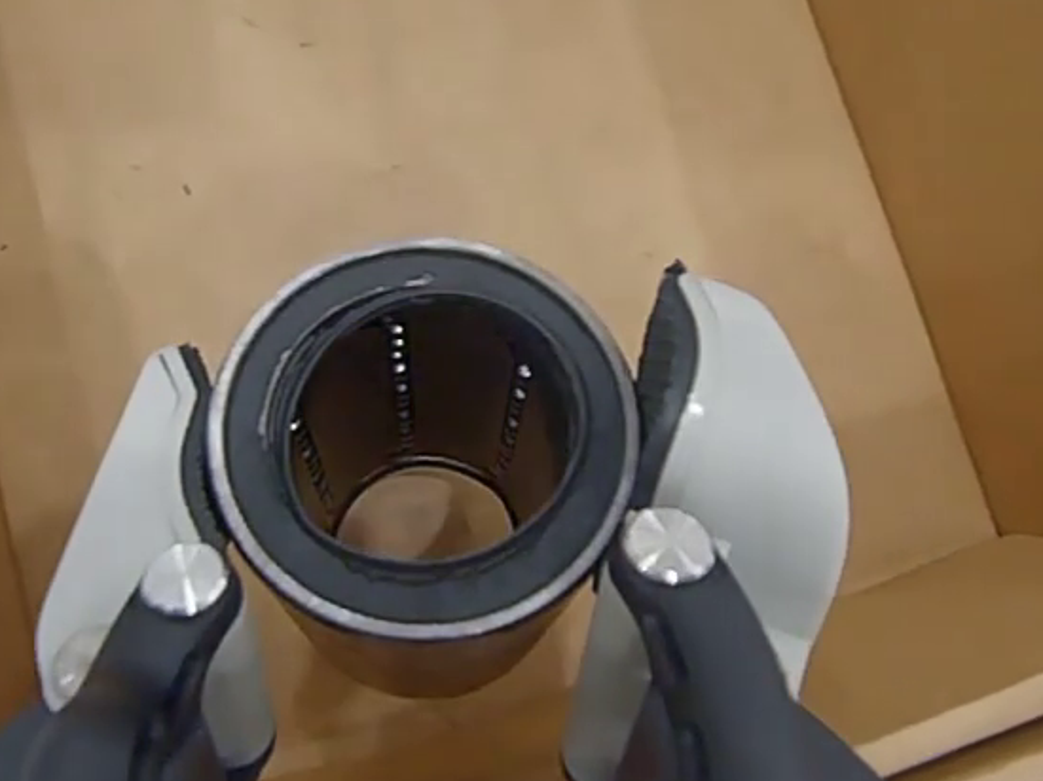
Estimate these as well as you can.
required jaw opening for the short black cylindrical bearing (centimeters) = 4.8
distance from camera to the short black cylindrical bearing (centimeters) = 9.8
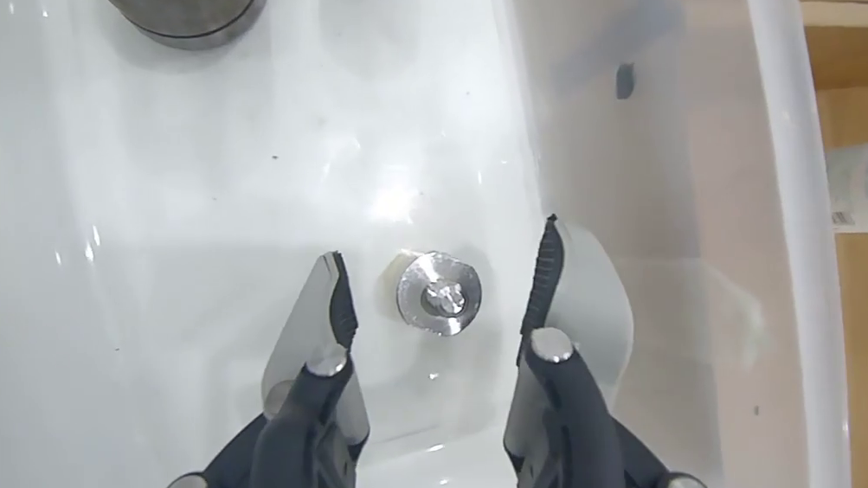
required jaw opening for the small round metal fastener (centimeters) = 2.5
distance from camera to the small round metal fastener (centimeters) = 11.8
